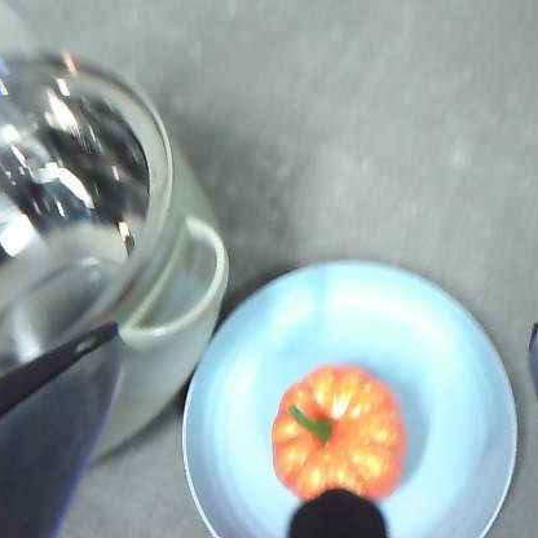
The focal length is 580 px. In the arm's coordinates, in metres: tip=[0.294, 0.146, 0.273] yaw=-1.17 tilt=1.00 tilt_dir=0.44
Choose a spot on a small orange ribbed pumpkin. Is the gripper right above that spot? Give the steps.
Small orange ribbed pumpkin: at (338, 433)
Going straight down, the gripper lands at: (347, 520)
Gap right in the picture ≈ -0.003 m
Gap up in the picture ≈ 0.036 m
Picture right, in the arm's axes = (cos(yaw), sin(yaw)) = (cos(-1.17), sin(-1.17)) = (0.390, -0.921)
Picture up, in the arm's axes = (-sin(yaw), cos(yaw)) = (0.921, 0.390)
Move = gap right × picture right + gap up × picture up = -0.003 × (0.390, -0.921) + 0.036 × (0.921, 0.390) = (0.032, 0.017) m
Goal = tip + move = (0.294, 0.146) + (0.032, 0.017) = (0.326, 0.163) m
Distance to move = √(0.032² + 0.017²) = 0.036 m
Lined up (within 0.02 m)? 0.036 ≥ 0.02, so no
